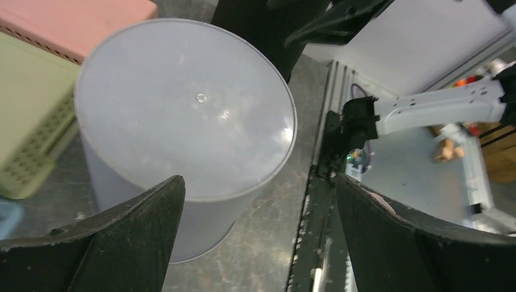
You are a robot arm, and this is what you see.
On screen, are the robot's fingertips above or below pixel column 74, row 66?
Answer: In the image, the robot's fingertips are below pixel column 74, row 66.
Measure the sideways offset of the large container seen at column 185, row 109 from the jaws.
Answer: It comes to 6 centimetres to the left.
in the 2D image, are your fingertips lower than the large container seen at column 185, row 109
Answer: Yes.
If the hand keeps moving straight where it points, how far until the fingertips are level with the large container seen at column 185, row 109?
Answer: About 9 centimetres.
